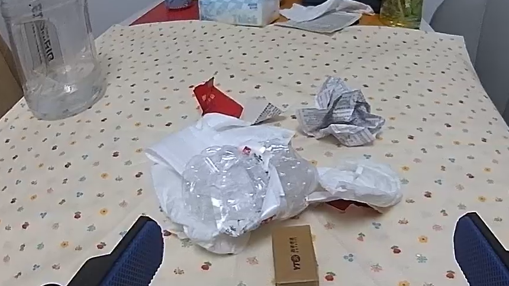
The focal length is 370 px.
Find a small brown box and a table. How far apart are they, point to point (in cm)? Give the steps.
Small brown box: at (296, 263), depth ≈ 21.0 cm
Table: at (12, 200), depth ≈ 26.3 cm
Difference across the image ≈ 28.2 cm
Depth difference = 26.3 − 21.0 = 5.3 cm
Total distance = √(difference across the image² + depth difference²) = √(28.2² + 5.3²) = 28.7 cm
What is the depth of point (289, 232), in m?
0.231
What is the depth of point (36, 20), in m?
0.322
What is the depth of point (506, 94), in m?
0.732
